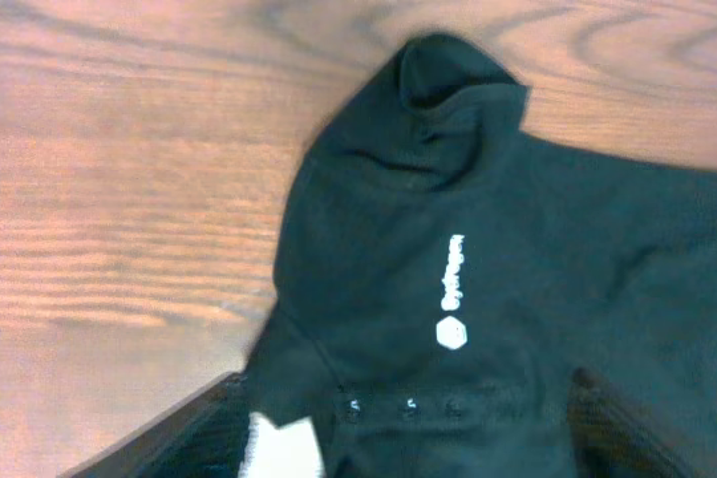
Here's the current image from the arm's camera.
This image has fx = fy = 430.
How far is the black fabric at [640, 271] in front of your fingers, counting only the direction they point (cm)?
26.7 cm
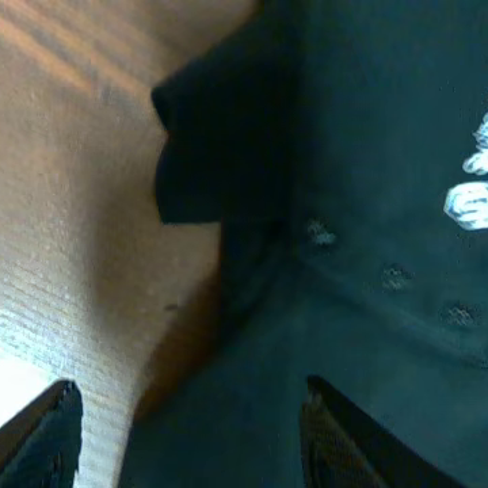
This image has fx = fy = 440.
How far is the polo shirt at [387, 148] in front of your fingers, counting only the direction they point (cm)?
11.2 cm
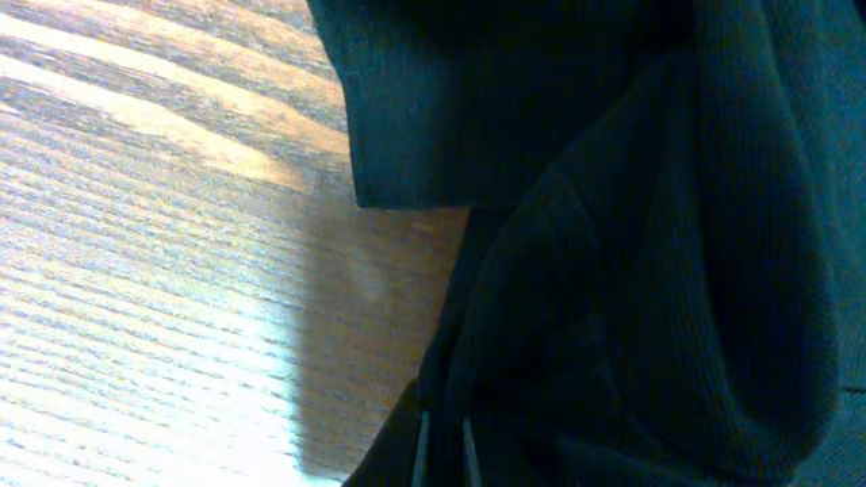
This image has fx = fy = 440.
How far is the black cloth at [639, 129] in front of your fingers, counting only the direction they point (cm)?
3.0 cm
